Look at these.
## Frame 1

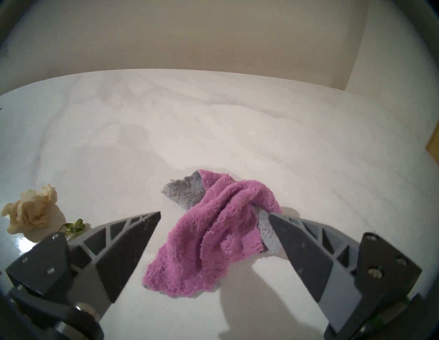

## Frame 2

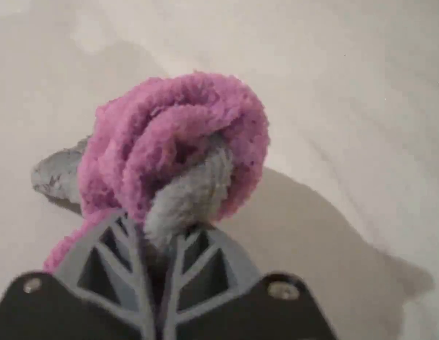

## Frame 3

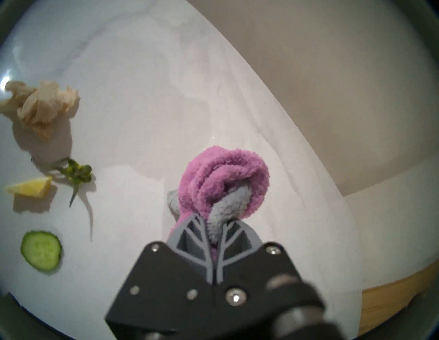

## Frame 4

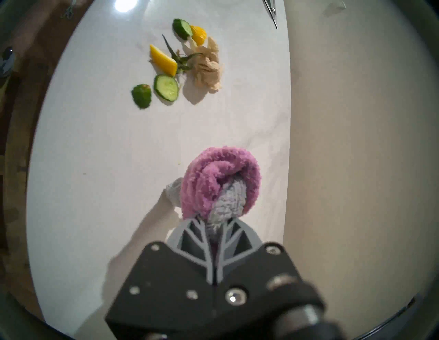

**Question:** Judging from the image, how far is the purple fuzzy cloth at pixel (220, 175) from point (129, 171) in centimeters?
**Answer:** 9.0 centimetres

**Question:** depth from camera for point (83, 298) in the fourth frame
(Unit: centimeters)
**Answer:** 10.3 centimetres

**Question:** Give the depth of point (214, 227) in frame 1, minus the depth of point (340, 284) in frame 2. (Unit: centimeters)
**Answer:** -3.2 centimetres

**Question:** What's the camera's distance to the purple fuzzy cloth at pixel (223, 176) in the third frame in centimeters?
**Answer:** 9.7 centimetres

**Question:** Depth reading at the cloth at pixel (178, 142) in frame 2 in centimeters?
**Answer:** 9.8 centimetres

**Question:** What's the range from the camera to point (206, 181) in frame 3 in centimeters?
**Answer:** 9.9 centimetres

